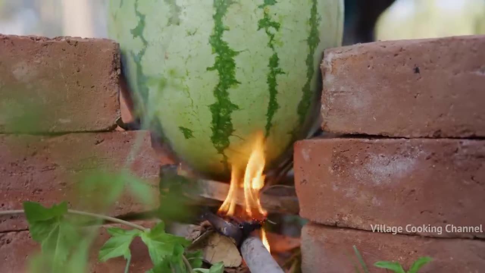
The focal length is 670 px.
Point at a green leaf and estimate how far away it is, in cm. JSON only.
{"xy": [57, 239], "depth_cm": 42.9}
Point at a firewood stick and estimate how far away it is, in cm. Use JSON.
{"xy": [258, 257], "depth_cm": 49.1}
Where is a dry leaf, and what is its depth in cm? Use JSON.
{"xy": [221, 250], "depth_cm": 53.9}
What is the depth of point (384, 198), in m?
0.47
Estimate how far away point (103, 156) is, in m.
0.49
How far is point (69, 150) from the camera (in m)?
0.48
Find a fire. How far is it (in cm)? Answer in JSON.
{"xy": [248, 187], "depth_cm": 52.5}
